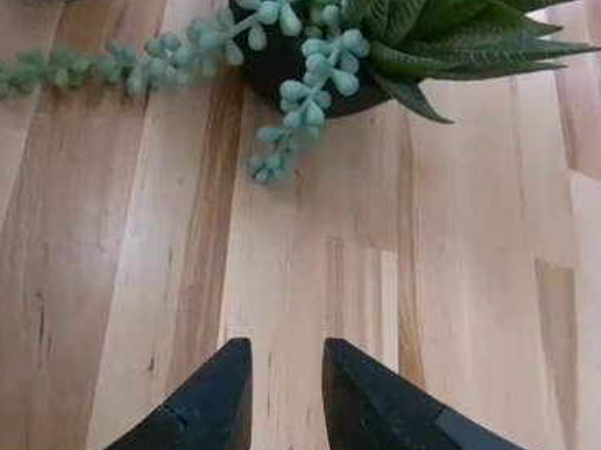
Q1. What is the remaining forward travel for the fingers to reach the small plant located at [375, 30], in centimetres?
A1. Estimated 11.5 centimetres.

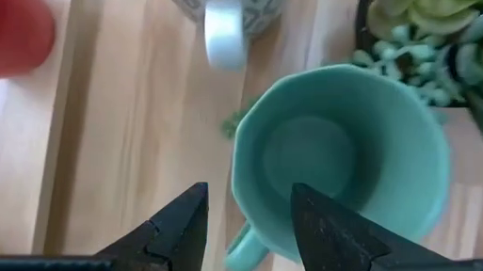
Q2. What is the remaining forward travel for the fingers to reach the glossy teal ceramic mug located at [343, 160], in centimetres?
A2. Estimated 10.1 centimetres.

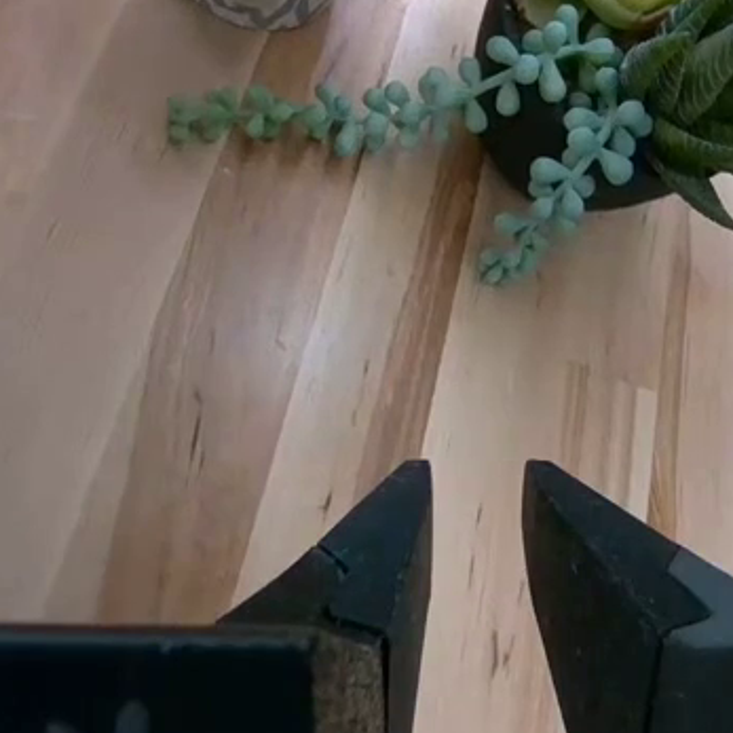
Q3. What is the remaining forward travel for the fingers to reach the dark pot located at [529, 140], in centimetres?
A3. Estimated 13.4 centimetres.

